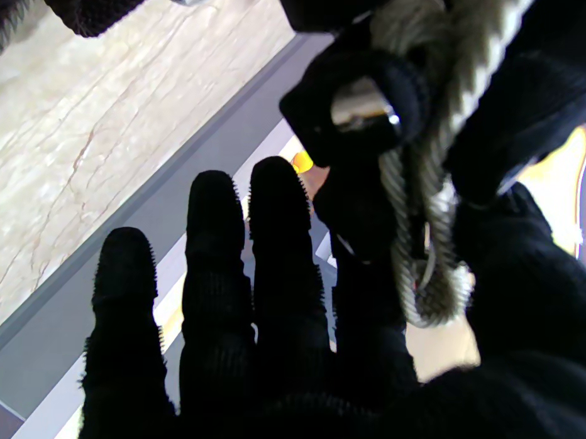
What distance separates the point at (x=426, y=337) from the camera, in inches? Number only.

17.8

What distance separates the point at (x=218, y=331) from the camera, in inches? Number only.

3.5

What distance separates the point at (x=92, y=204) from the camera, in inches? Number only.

14.0

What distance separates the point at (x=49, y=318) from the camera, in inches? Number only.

14.0

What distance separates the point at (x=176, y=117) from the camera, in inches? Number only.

15.9

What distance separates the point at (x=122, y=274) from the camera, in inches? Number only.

3.9

